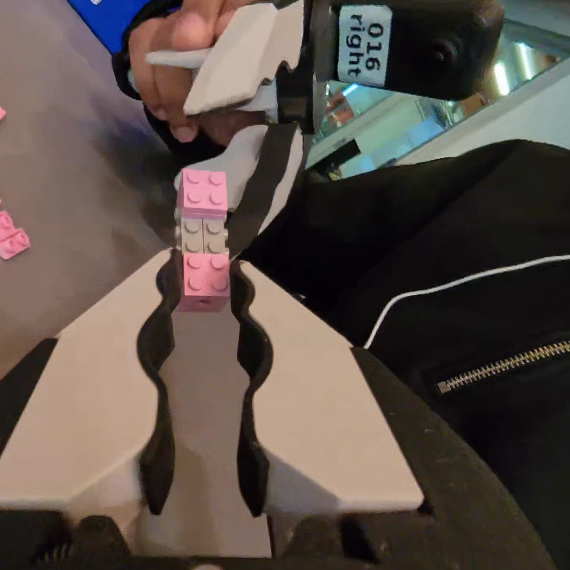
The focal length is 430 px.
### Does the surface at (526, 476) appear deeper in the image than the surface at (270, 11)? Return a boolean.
true

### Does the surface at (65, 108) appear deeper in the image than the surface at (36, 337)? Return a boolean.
true

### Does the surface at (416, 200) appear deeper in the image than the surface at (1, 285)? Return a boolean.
true

